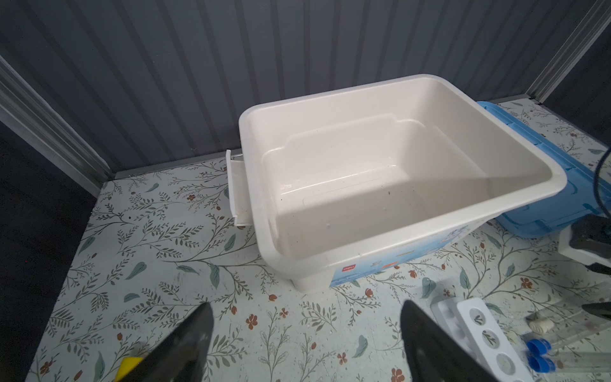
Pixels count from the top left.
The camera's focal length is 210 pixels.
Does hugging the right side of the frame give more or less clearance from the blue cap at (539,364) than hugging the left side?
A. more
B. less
B. less
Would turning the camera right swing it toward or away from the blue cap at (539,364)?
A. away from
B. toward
B. toward
